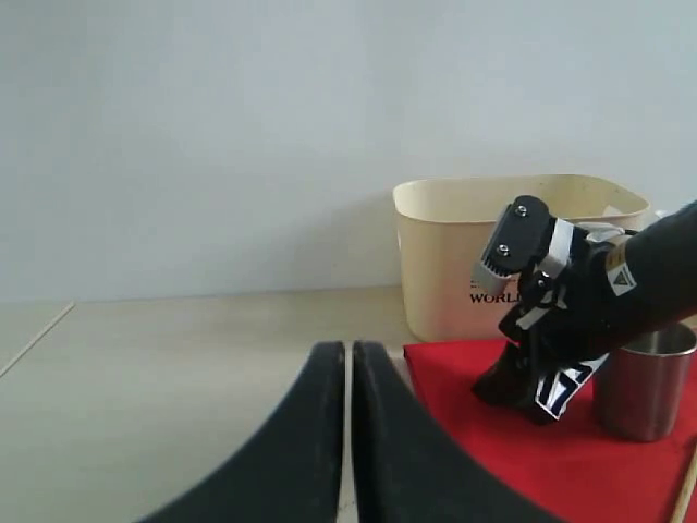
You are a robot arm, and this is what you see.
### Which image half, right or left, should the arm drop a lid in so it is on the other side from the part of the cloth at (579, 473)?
Left

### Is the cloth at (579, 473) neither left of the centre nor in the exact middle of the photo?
Yes

